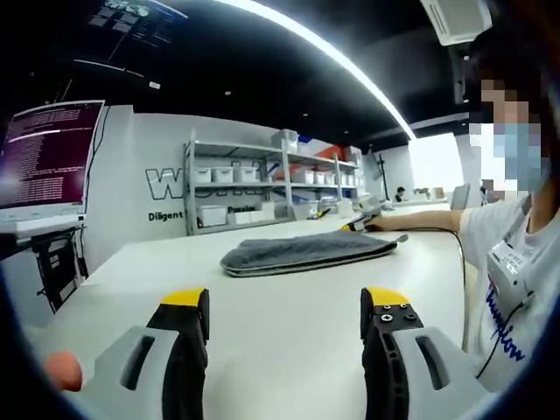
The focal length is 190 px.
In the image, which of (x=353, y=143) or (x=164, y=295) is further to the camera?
(x=353, y=143)

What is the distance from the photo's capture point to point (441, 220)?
17.25 inches

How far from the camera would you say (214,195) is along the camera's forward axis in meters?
2.815

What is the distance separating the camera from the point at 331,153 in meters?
5.134

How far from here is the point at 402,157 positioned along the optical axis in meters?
5.086

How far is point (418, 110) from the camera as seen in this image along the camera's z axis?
327.2 centimetres

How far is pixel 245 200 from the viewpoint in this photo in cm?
318.6

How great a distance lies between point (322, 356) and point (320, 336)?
2.8cm

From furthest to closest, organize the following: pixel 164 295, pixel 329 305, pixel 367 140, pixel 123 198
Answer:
pixel 367 140
pixel 123 198
pixel 164 295
pixel 329 305

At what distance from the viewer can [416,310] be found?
137 millimetres

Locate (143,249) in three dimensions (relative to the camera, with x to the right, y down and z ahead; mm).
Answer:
(-585, 168, 598)

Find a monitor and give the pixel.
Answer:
(44, 152)

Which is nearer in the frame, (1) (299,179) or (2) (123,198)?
(2) (123,198)

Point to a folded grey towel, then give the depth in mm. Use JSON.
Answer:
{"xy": [306, 251], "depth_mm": 396}

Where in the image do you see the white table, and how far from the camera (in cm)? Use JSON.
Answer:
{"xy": [280, 350], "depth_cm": 12.3}

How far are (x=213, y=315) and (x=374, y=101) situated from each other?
4257 millimetres

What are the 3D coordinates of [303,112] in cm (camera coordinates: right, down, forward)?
(40.2, -196.1, 338.0)

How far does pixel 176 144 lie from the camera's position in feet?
7.994

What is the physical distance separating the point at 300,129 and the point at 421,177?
13.298 feet

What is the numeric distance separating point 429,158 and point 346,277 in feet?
20.401
